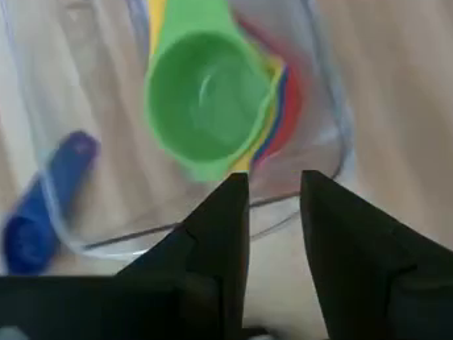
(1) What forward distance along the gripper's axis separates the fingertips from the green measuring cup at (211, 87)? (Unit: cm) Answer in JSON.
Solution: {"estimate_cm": 16.9}
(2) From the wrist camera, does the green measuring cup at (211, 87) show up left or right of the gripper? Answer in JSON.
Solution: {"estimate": "left"}
